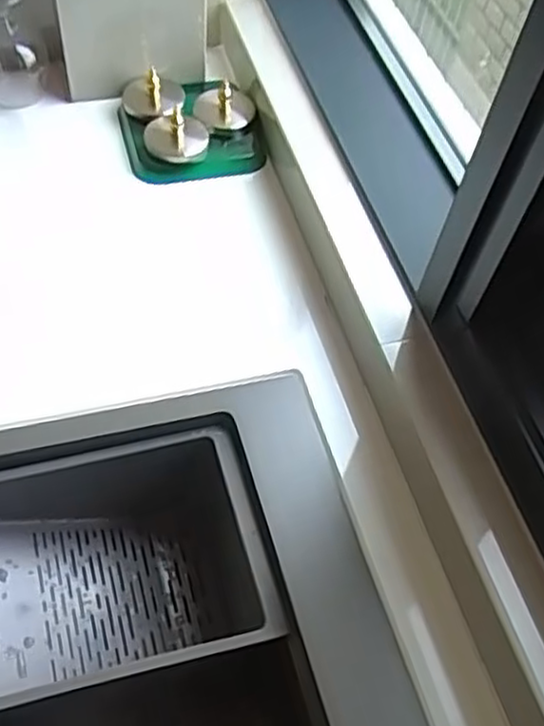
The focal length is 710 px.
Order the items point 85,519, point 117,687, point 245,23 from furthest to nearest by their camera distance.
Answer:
point 245,23, point 85,519, point 117,687

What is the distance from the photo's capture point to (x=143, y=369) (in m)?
0.898

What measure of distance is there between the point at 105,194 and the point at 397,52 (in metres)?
0.550

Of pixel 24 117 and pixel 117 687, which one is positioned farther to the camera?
pixel 24 117

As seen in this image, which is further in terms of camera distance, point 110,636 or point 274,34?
point 274,34

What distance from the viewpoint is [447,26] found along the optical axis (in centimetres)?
116.7

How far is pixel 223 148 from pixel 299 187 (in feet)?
0.322

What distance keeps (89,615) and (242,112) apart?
59.3cm

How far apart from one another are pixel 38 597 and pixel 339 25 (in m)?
0.845

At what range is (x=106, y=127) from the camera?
0.847 metres

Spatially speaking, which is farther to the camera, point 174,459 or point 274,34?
point 274,34

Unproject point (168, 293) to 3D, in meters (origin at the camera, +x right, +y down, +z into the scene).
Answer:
(-0.130, -0.083, 0.893)

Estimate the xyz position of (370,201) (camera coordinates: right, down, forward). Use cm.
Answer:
(17.2, -28.0, 131.0)

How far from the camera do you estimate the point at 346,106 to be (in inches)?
46.03

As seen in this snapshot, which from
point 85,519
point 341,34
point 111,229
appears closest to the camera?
point 85,519

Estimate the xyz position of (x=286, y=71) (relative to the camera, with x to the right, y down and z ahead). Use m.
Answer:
(0.018, -0.409, 1.067)

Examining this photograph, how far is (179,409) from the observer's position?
0.635 meters

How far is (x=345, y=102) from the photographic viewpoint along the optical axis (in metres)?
1.161

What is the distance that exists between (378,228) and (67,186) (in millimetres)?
710

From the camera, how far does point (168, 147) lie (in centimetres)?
81.4

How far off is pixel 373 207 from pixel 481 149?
2.697ft

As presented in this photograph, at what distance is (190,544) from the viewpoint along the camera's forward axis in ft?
2.340

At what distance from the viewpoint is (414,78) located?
1151 millimetres
